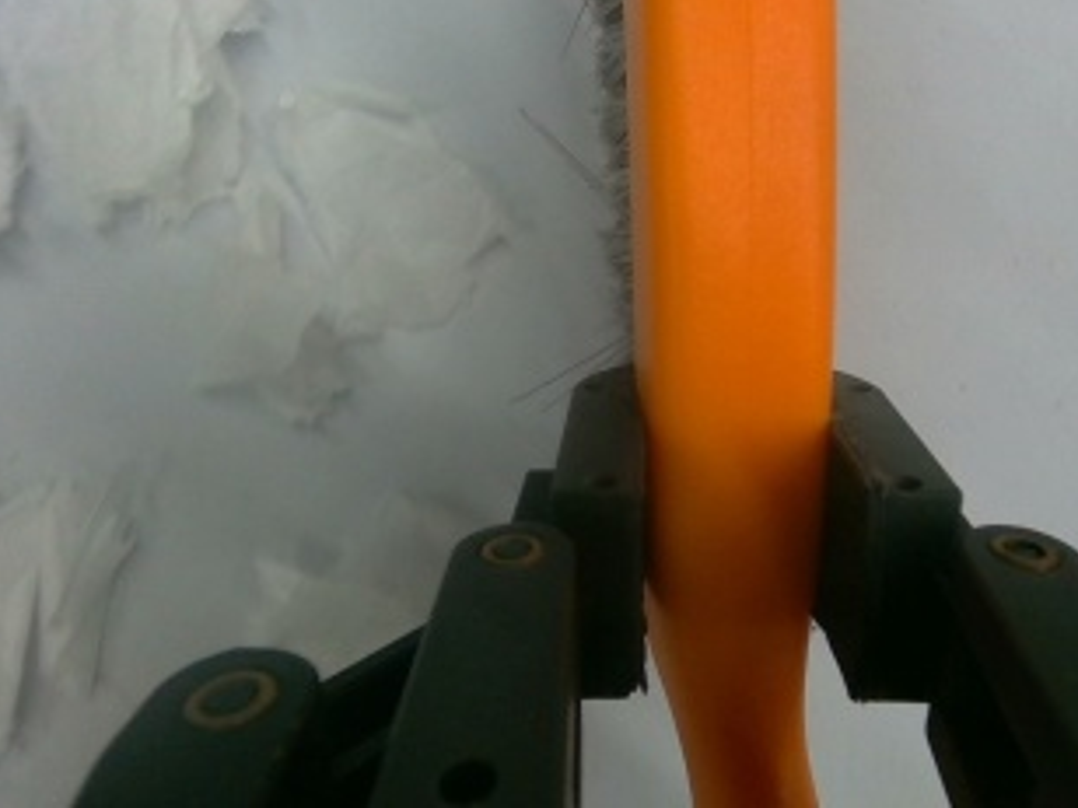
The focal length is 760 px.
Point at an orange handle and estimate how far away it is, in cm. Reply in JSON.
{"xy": [733, 26], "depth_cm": 7.9}
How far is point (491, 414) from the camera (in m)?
0.162
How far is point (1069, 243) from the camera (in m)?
0.185
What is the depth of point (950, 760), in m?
0.072
